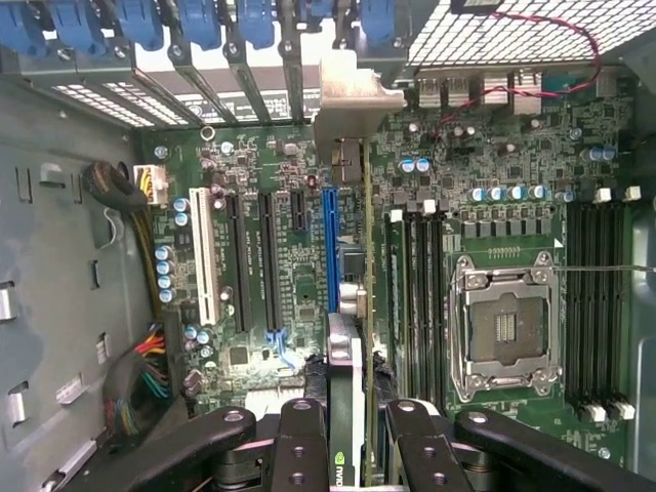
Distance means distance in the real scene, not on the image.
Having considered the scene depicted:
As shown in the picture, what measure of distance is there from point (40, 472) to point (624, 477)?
190 millimetres

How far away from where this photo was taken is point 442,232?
26.7 cm

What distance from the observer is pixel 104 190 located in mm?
194

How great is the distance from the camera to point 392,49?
15.0 centimetres

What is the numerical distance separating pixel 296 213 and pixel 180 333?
0.353ft

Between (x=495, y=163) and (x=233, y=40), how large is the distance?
189 mm

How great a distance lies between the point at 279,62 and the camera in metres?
0.154

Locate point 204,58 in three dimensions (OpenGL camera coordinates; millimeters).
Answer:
(-46, 72, -149)

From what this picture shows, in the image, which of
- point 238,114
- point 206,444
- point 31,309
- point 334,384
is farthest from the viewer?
point 238,114

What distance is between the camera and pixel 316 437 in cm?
8.9

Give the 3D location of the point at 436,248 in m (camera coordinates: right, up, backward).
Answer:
(0.071, 0.001, -0.265)

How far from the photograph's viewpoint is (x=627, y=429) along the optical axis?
287 millimetres

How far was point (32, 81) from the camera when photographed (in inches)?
5.98

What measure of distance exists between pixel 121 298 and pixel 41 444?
87 mm

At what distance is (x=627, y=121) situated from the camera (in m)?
0.267

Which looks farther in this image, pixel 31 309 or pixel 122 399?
pixel 122 399

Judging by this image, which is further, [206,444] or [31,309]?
[31,309]

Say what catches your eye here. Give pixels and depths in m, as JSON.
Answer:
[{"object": "square metal chip socket", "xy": [505, 326], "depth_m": 0.274}, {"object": "green main board", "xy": [288, 267], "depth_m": 0.266}]
